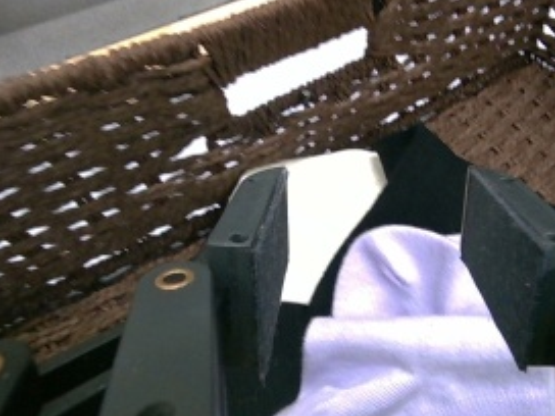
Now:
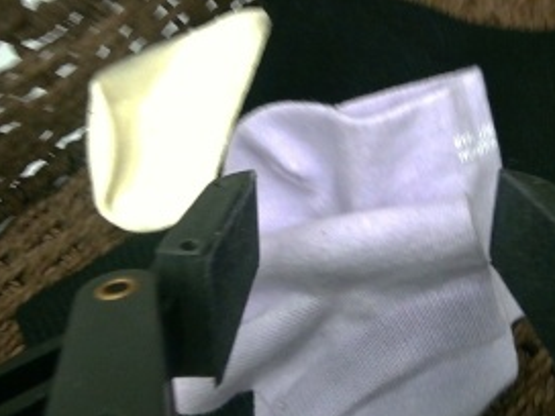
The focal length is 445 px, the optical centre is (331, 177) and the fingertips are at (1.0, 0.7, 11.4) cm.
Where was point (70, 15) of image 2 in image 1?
[251, 129]
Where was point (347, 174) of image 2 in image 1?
[448, 286]
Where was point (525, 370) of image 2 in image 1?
out of view
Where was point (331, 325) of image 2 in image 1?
[415, 404]
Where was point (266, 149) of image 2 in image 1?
[382, 255]
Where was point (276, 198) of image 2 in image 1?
[379, 295]
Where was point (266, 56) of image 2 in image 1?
[386, 190]
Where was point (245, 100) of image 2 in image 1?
[366, 219]
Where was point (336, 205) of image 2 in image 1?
[430, 309]
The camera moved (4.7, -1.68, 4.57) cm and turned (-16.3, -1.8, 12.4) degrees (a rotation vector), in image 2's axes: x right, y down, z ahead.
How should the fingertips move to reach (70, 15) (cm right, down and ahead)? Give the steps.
Match in image 1: (251, 129)
Lens distortion: small
Without the rotation = (251, 129) rotated by (16.3, 1.8, -12.4) degrees = (237, 14)
Disparity in x = 237 − 70 = 167 px
Pixels from centre = 237 − 331 = -94 px
Depth = (focal length × move right − pixels from centre × move ahead) / disparity = (445 × 4.7 − (-94) × 4.57) / 167 = (2091.5 − (-429.58)) / 167 = 2521.08 / 167 = 15.1 cm
Right of the camera ≈ -9.0 cm
Down from the camera ≈ -5.6 cm
From the fingertips = (right, down, depth) − fingertips = (-9.0, -5.6, 15.1) − (1.0, 0.7, 11.4) = (-10.0, -6.3, 3.7) cm
Between the fingers? no
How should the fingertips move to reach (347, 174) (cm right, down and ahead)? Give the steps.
Match in image 1: (448, 286)
Lens distortion: small
Without the rotation = (448, 286) rotated by (16.3, 1.8, -12.4) degrees = (467, 130)
Disparity in x = 467 − 347 = 120 px
Pixels from centre = 467 − 331 = 136 px
Depth = (focal length × move right − pixels from centre × move ahead) / disparity = (445 × 4.7 − 136 × 4.57) / 120 = (2091.5 − 621.52) / 120 = 1469.98 / 120 = 12.2 cm
Right of the camera = (x − centre x) × depth / focal length = (347 − 331) × 12.2 / 445 = 0.4 cm
Down from the camera = (y − centre y) × depth / focal length = (174 − 177) × 12.2 / 445 = -0.1 cm
From the fingertips = (right, down, depth) − fingertips = (0.4, -0.1, 12.2) − (1.0, 0.7, 11.4) = (-0.6, -0.8, 0.8) cm
Between the fingers? maybe
